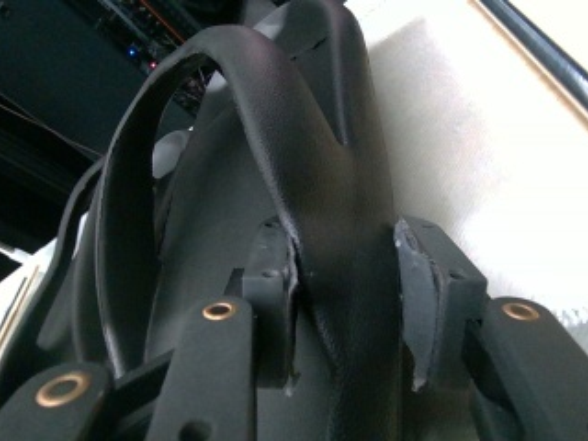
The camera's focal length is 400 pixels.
camera to the surface at x=407, y=43 distance pls
Roughly 20.4 cm.

Please estimate how far the surface at x=373, y=162 lies from the surface at x=476, y=162.
Roughly 5.2 cm.

depth of the surface at x=373, y=162
Roughly 10.9 cm.

Is it the surface at x=476, y=162 or the surface at x=114, y=81 that's closer to the camera?
The surface at x=476, y=162.

